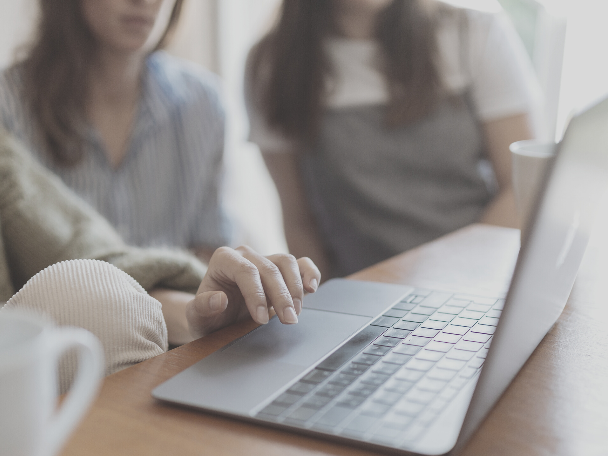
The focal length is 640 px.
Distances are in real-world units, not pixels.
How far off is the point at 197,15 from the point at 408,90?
130 centimetres

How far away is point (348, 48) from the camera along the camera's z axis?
4.44 ft

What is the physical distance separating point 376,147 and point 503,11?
870 mm

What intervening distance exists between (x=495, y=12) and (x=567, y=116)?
59 centimetres

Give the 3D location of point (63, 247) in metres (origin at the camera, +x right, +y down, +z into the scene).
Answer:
(-0.29, 0.02, 0.75)

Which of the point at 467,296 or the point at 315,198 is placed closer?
the point at 467,296

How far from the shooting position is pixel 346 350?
0.48 metres

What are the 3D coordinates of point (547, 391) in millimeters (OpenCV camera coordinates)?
(158, 107, 430)

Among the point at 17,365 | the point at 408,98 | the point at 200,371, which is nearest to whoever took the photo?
the point at 17,365

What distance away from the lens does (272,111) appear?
135 cm

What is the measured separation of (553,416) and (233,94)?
225 centimetres

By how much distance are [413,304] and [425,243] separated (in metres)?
0.66

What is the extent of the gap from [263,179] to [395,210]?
128 centimetres

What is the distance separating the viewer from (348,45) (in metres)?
1.36

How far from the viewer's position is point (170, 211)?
127 centimetres

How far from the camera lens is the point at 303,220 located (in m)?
1.46

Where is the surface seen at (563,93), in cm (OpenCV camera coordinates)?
(76, -39, 193)

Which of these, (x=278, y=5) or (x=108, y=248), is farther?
(x=278, y=5)

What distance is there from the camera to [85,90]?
117 centimetres

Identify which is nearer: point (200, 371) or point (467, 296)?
point (200, 371)

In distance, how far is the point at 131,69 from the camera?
122cm

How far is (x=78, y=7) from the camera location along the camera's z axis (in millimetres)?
1150

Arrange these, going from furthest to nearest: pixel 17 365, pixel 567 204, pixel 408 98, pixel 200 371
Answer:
1. pixel 408 98
2. pixel 200 371
3. pixel 567 204
4. pixel 17 365
